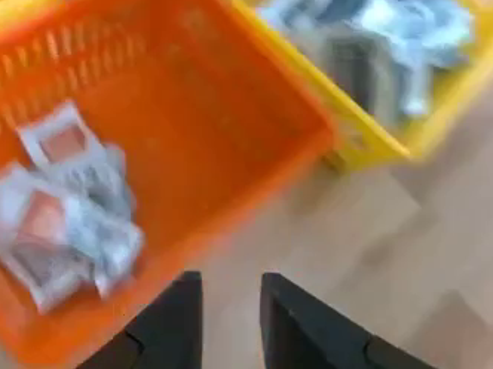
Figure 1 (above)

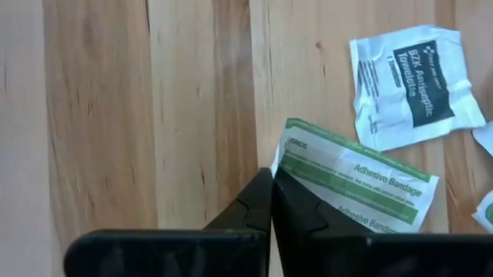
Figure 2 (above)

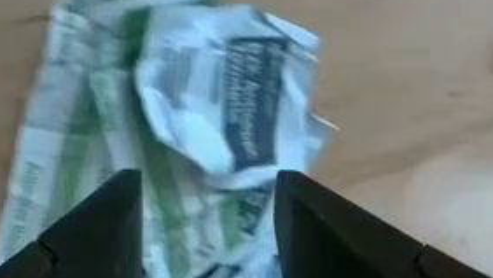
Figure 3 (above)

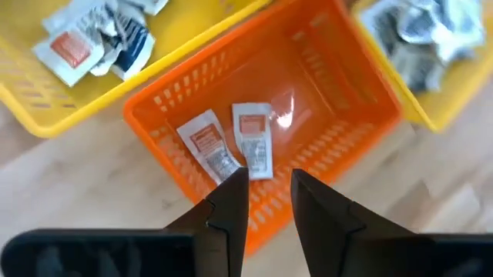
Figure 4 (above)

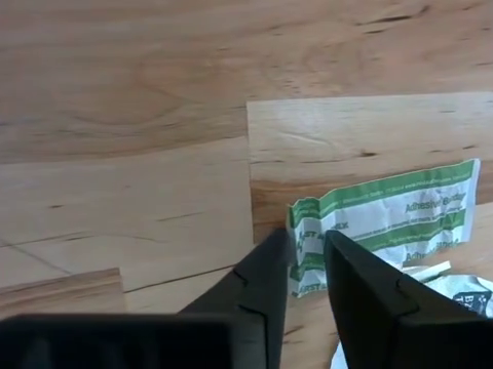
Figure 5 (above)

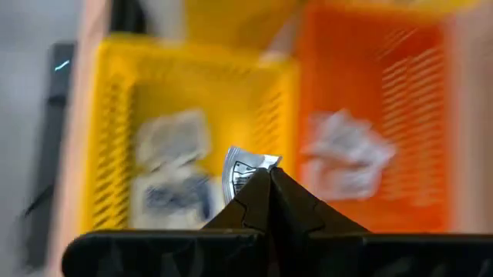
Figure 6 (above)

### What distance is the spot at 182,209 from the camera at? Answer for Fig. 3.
Around 15.2 centimetres.

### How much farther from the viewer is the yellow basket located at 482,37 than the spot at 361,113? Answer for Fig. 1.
The yellow basket located at 482,37 is farther by 7.7 centimetres.

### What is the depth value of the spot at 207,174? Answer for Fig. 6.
About 18.4 centimetres.

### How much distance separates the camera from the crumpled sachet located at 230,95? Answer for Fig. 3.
Its depth is about 14.8 centimetres.

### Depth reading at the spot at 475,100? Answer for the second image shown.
10.9 centimetres.

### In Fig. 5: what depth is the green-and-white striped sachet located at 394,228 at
It's 10.3 centimetres away.

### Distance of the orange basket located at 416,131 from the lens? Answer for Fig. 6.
Estimated at 19.5 centimetres.

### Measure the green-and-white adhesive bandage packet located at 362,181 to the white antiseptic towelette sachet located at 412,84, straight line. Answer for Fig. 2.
4.7 centimetres or so.

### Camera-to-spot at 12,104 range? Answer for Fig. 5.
The depth is 7.5 centimetres.

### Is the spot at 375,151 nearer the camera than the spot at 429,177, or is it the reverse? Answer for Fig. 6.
The spot at 429,177, by the look of it.

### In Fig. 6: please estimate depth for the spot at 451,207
It's 16.9 centimetres away.

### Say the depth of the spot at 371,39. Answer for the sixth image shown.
I'd estimate 19.8 centimetres.

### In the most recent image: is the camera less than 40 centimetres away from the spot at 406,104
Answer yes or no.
Yes

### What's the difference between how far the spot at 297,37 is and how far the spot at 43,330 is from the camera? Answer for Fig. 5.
My estimate is 4.7 centimetres.

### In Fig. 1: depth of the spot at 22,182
The depth is 20.5 centimetres.

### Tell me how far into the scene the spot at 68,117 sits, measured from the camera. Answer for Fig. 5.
About 7.8 centimetres.

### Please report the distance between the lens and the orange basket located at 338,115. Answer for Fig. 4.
22.1 centimetres.

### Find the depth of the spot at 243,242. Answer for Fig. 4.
9.2 centimetres from the camera.

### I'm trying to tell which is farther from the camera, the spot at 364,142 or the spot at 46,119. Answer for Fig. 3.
The farther one is the spot at 364,142.

